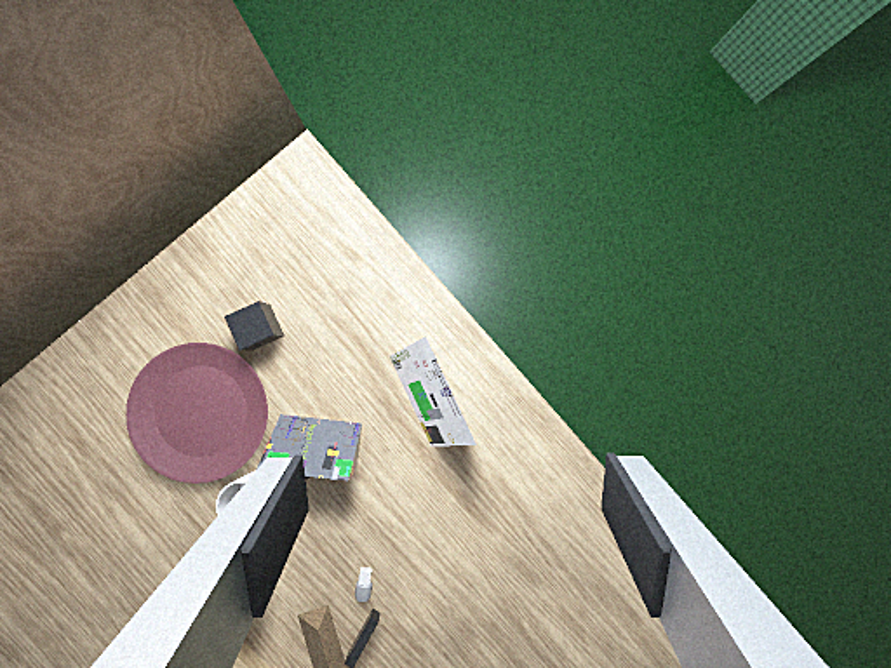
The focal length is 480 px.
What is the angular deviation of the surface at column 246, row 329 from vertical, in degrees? 90
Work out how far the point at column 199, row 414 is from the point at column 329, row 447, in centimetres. 15.0
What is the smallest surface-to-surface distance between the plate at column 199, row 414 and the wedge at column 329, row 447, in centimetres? 1.0
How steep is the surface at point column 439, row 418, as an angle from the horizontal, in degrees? 64
